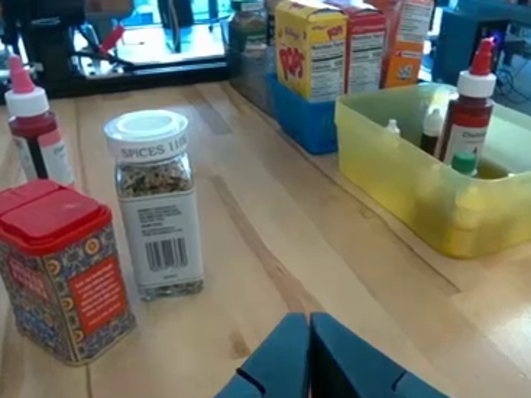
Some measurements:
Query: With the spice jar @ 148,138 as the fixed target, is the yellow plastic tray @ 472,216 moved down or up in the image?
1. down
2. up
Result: 2.
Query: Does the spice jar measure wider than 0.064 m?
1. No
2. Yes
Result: 1.
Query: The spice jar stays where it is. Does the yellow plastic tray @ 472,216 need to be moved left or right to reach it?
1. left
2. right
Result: 1.
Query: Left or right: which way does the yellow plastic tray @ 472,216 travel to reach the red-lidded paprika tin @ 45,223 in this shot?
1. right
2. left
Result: 2.
